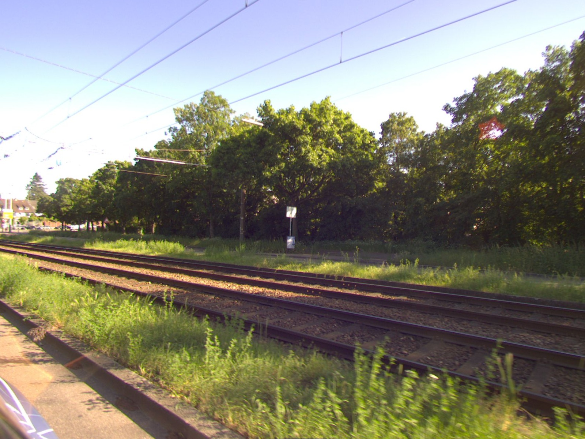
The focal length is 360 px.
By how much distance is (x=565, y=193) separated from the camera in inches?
719

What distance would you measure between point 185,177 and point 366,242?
68.1 feet

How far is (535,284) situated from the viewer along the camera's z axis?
7.84m

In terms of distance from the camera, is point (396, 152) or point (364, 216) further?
point (396, 152)

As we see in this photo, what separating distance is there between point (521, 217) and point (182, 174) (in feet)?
99.2

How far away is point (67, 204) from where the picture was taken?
76.8 metres

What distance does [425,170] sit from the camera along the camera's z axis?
26592 mm

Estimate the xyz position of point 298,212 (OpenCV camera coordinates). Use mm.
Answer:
(542, -636, 31186)

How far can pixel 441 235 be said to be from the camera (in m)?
24.6

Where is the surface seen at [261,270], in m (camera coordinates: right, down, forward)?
(-1.11, 1.81, 13.34)

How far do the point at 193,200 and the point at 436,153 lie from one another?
2794 centimetres

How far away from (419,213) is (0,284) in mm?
22556

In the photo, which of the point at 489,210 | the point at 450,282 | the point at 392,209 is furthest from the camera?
the point at 392,209

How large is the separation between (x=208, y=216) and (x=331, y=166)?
18573mm

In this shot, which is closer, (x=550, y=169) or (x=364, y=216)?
(x=550, y=169)

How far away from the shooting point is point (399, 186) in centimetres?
2744

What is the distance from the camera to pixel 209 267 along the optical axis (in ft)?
46.9

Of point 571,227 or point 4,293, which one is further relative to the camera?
point 571,227

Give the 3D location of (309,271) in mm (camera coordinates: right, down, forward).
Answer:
(566, 1689, 12055)

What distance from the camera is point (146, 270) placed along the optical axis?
14.1m

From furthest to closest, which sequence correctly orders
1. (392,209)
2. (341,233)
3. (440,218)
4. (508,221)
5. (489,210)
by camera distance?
(341,233) > (392,209) > (440,218) > (489,210) > (508,221)

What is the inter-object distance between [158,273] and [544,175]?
18759mm

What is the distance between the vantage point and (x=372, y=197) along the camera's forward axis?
1134 inches
